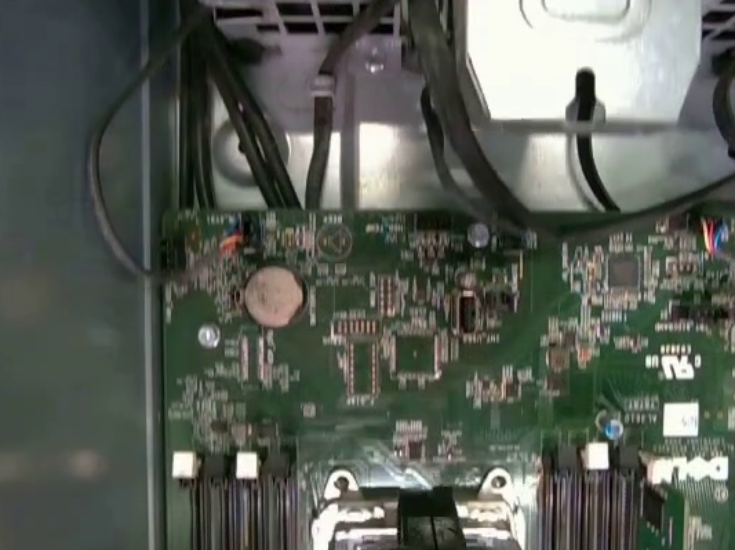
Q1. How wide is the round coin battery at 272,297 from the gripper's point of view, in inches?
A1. 0.8 inches

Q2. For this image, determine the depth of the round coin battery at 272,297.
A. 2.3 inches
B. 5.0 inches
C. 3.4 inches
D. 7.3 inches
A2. D

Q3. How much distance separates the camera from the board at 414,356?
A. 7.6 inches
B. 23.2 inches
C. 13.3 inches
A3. A

